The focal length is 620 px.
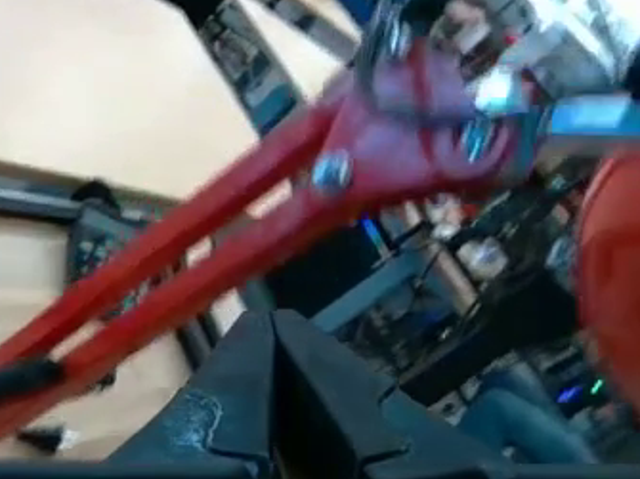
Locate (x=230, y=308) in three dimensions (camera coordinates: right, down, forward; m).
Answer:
(-0.139, 0.104, 0.936)

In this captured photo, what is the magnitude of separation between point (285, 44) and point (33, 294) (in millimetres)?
1967

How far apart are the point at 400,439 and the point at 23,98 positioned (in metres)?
0.902

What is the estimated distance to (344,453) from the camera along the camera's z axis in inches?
2.59

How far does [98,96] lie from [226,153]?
1.129ft

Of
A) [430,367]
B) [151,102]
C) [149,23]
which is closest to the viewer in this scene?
[430,367]

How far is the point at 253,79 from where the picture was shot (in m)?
3.489

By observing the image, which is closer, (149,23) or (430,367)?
(430,367)

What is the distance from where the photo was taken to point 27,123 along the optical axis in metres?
0.799

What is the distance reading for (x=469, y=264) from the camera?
227.8 centimetres

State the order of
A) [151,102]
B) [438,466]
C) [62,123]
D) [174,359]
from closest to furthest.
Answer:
[438,466]
[174,359]
[62,123]
[151,102]

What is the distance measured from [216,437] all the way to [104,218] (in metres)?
0.762

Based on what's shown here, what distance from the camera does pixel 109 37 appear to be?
1.196 meters

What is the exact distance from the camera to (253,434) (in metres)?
0.064

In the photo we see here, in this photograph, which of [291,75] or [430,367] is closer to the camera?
[430,367]

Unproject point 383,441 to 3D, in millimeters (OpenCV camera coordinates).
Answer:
(6, 20, 64)

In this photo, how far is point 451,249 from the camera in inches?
88.37

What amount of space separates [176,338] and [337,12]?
10.244 feet

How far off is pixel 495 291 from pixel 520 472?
28.72 inches

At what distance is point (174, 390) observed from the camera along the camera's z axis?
0.738m

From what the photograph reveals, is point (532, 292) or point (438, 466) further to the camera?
point (532, 292)

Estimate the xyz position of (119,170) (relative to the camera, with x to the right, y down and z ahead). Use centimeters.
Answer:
(-30.7, -10.5, 91.2)

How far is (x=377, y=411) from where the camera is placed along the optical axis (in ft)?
0.230
